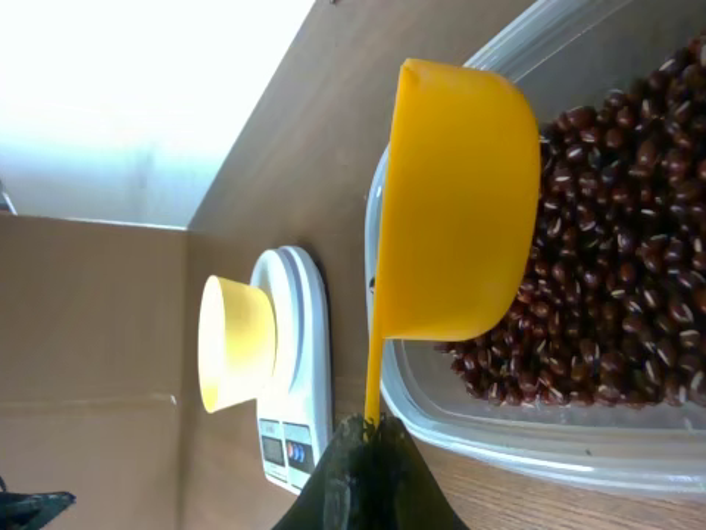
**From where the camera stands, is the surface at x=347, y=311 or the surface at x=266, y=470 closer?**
the surface at x=347, y=311

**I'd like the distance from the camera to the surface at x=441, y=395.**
172 millimetres

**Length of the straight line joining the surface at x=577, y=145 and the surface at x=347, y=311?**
257 millimetres

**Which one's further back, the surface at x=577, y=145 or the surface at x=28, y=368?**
the surface at x=28, y=368

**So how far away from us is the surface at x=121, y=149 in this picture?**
820 millimetres

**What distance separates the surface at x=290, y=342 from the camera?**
393 millimetres

